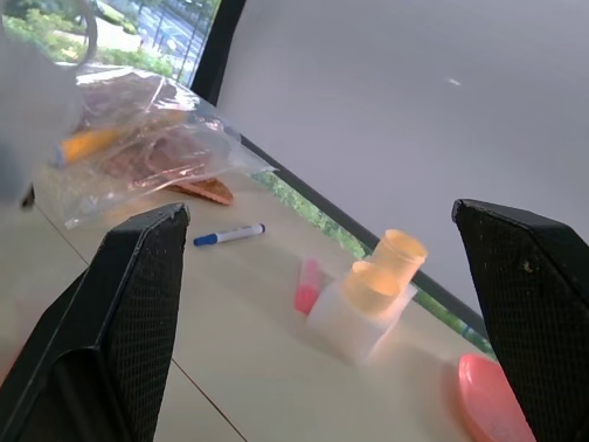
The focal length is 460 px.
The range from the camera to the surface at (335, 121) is 83 cm.
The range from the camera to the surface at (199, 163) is 61 cm.
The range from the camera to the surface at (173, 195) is 62 cm.
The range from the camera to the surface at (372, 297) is 50 cm.
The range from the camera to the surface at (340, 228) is 84 cm.
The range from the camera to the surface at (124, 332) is 6 cm.
